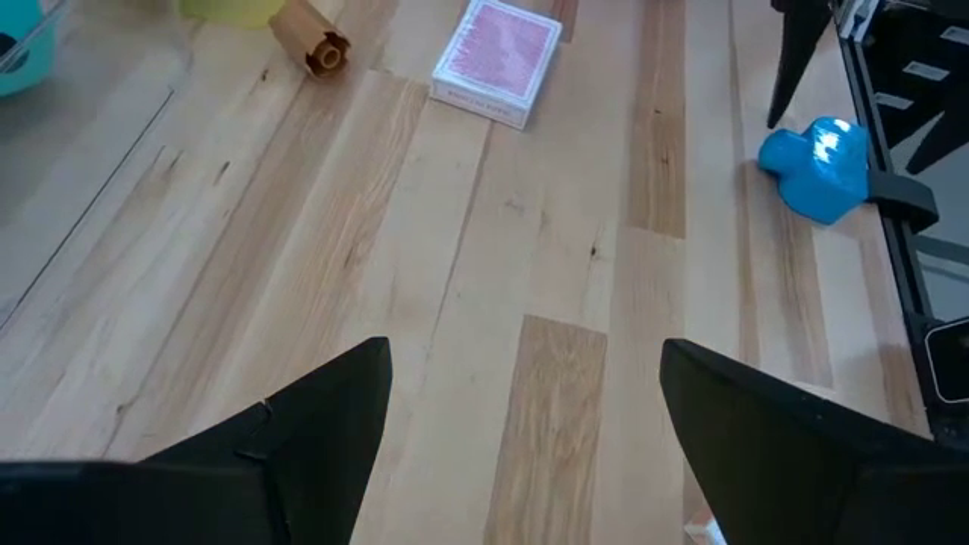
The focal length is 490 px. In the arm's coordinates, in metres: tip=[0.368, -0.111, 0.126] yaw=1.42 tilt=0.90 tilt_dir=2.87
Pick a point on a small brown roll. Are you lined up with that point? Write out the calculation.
Small brown roll: pixel (315, 37)
Going straight down, the gripper lands at: (466, 471)
Gap right in the picture ≈ -0.100 m
Gap up in the picture ≈ 0.235 m
Picture right, in the arm's axes = (cos(yaw), sin(yaw)) = (cos(1.42), sin(1.42)) = (0.150, 0.989)
Picture up, in the arm's axes = (-sin(yaw), cos(yaw)) = (-0.989, 0.150)
Move = gap right × picture right + gap up × picture up = -0.100 × (0.150, 0.989) + 0.235 × (-0.989, 0.150) = (-0.247, -0.064) m
Target = tip + move = (0.368, -0.111) + (-0.247, -0.064) = (0.121, -0.175) m
Distance to move = √((-0.247)² + (-0.064)²) = 0.255 m
Lined up (within 0.02 m)? 0.255 ≥ 0.02, so no
